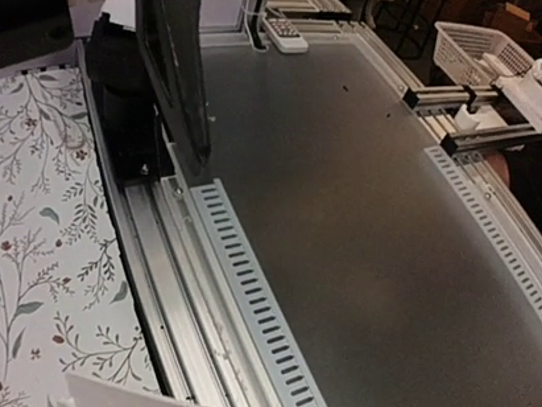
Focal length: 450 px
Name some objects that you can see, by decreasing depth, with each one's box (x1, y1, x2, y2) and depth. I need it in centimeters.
- white plastic basket: [434, 21, 534, 86]; 113.9 cm
- white remote control: [262, 16, 309, 54]; 74.3 cm

